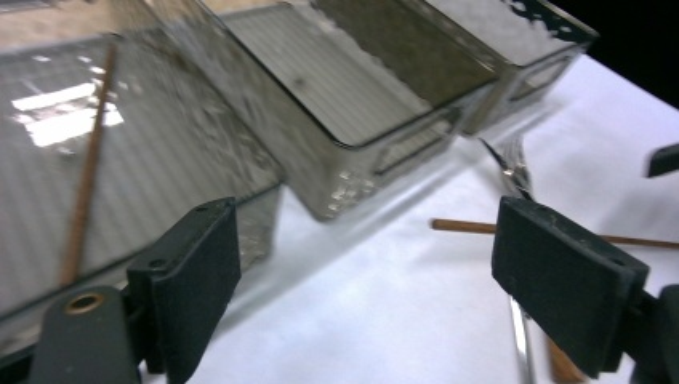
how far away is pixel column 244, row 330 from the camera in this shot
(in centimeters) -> 19
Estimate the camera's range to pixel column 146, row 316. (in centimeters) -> 6
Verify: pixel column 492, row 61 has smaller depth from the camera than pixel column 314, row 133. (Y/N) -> N.
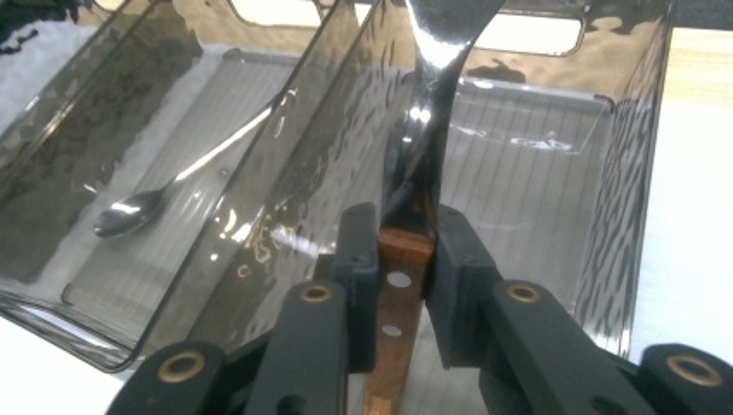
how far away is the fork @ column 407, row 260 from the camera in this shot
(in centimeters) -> 9
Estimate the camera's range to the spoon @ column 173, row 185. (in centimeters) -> 29
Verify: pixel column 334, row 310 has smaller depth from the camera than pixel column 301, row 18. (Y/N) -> Y.
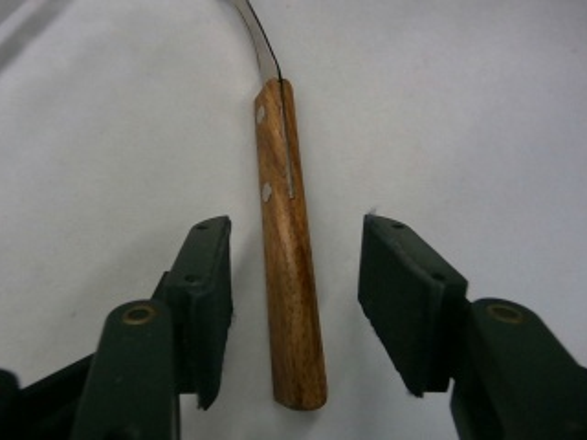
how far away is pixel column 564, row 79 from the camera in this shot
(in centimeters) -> 16
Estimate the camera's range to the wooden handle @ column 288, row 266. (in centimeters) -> 11
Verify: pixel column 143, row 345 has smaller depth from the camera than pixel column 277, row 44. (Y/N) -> Y.
